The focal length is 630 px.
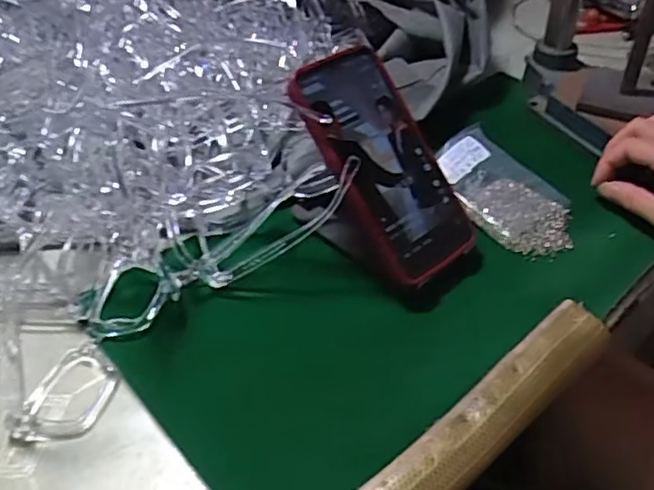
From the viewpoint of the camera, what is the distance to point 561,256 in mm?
481

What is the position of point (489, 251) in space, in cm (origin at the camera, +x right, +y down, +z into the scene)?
(12.3, 0.5, 47.7)

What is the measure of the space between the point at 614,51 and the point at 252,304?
566 mm

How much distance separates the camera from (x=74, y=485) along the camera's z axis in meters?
0.362

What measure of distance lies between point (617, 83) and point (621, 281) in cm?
22.7

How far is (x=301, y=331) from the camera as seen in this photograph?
1.449 ft

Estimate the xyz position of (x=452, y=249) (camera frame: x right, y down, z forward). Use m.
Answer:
(0.091, 0.003, 0.456)

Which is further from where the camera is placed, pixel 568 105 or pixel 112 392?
pixel 568 105

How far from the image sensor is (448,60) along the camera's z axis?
0.625 metres

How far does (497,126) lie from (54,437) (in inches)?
17.56

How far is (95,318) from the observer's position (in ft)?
1.477

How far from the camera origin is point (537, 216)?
19.97 inches

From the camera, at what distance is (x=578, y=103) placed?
0.573m

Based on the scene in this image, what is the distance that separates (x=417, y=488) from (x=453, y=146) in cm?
29.3

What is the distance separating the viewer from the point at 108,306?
0.459 metres

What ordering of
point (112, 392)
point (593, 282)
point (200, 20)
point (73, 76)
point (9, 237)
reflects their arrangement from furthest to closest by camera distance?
point (200, 20) → point (73, 76) → point (9, 237) → point (593, 282) → point (112, 392)

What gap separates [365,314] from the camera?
0.447 metres

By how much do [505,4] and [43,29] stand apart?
1.831 ft

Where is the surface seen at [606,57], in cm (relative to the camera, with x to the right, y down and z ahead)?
(33.2, -22.3, 74.0)

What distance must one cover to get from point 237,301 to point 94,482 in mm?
146

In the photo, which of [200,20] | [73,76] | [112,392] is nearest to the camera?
[112,392]

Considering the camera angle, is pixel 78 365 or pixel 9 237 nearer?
pixel 78 365

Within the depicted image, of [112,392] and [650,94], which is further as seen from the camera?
[650,94]
